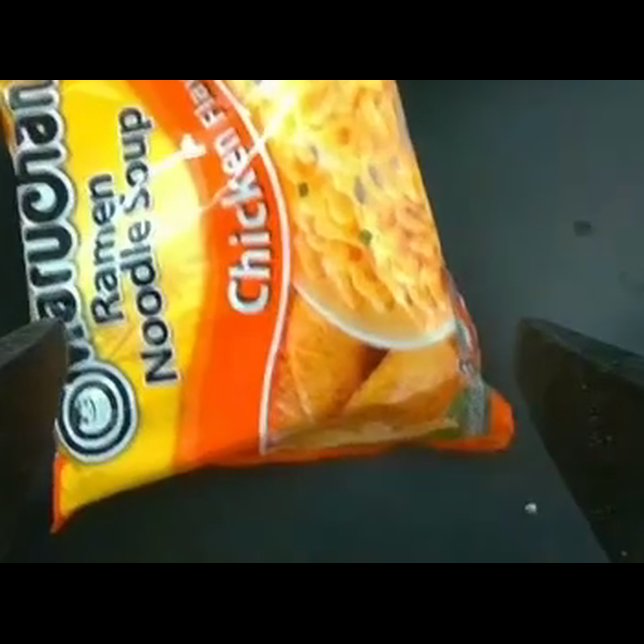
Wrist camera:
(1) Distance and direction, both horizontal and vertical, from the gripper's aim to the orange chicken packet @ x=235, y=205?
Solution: Left 1.1 cm; up 1.4 cm.
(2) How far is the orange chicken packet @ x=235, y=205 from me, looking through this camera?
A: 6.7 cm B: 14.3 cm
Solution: B
